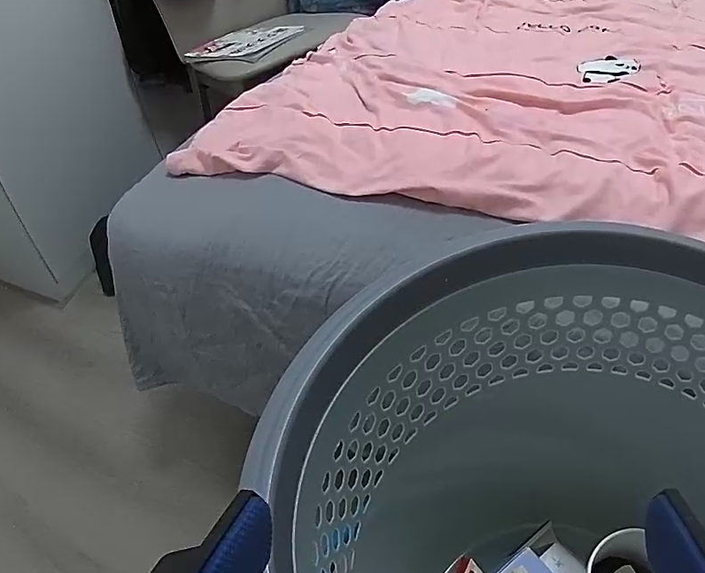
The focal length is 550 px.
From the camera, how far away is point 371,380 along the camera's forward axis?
220mm

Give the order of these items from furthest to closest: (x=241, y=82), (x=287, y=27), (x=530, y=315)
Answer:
(x=287, y=27), (x=241, y=82), (x=530, y=315)

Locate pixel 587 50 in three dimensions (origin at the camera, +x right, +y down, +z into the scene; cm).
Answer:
(34.1, -38.2, 73.6)

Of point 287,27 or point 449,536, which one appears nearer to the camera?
point 449,536

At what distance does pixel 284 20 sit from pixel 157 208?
925mm

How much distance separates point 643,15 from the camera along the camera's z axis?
2.823ft

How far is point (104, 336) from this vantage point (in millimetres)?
1264

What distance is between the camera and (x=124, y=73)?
1400 millimetres

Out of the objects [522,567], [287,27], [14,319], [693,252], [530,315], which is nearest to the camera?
[693,252]

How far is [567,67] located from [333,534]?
71.0cm

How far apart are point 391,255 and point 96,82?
1254mm

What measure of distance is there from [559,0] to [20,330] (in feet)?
5.210

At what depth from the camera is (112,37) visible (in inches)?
52.16

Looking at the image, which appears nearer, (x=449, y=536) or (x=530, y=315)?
(x=530, y=315)

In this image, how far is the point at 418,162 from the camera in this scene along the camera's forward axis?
1.841 feet

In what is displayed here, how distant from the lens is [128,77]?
1.418m

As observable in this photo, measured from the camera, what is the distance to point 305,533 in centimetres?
17.3

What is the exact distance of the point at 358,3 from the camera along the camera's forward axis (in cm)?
130.8

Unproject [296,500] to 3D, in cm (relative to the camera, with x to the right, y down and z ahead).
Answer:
(-2.1, 7.0, 17.2)

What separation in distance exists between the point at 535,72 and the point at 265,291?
46.8 cm

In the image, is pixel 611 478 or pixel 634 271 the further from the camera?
pixel 611 478

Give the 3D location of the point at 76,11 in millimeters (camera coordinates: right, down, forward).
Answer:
(-767, -749, 1196)

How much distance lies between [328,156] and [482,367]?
413mm
